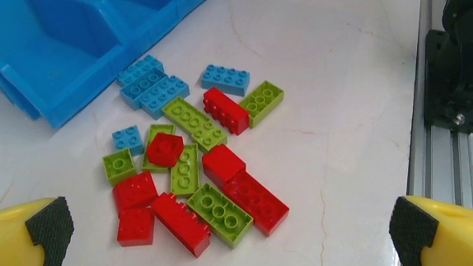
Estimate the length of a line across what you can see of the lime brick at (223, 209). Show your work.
Physical size ≈ 3.2 cm
Edge pixels: (210, 225), (231, 201)
Apparent size = √((231 − 210)² + (225 − 201)²) = 32 px
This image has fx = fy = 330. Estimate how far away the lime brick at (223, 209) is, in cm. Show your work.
Distance = focal length × physical size / apparent size = 330 × 3.2 / 32 = 33.0 cm
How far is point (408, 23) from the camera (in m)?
0.551
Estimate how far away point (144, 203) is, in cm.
34.5
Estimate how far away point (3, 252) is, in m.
0.069
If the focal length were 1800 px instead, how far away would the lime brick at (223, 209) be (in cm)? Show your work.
Distance = focal length × physical size / apparent size = 1800 × 3.2 / 32 = 180.0 cm
